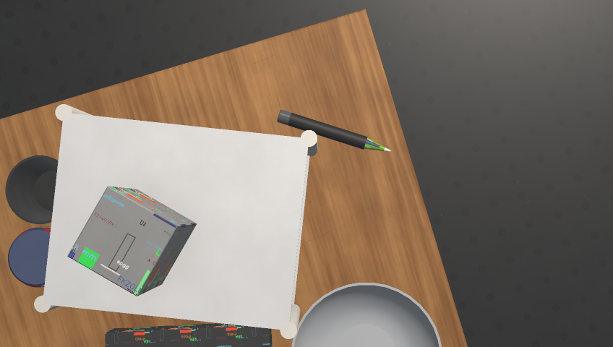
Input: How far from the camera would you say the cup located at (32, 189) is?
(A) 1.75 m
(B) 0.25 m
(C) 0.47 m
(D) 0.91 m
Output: (A) 1.75 m
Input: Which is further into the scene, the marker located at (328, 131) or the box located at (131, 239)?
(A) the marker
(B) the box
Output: (A) the marker
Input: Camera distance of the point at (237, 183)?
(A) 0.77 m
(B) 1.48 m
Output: (B) 1.48 m
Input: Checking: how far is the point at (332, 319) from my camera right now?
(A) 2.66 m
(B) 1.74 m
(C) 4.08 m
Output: (B) 1.74 m
